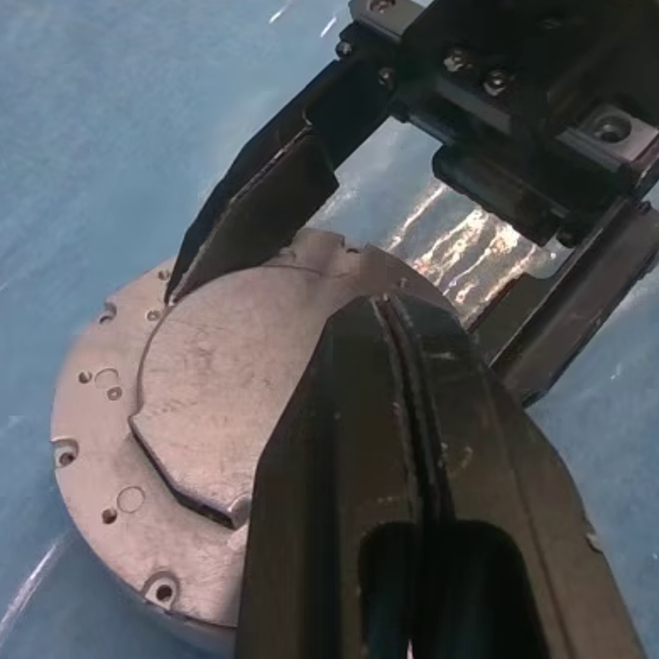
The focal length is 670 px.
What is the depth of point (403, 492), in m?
0.062
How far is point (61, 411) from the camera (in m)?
0.140
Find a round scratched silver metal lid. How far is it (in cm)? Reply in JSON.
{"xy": [173, 396], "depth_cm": 13.3}
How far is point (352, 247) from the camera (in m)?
0.164
